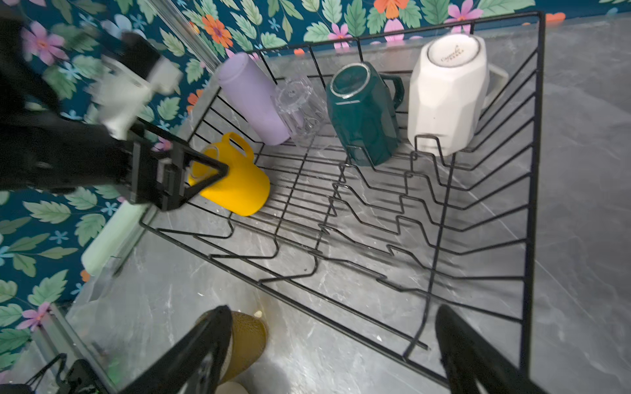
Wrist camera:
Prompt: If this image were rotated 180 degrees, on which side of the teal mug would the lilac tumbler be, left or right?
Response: Right.

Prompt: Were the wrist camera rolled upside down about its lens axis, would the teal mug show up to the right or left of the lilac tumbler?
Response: Left.

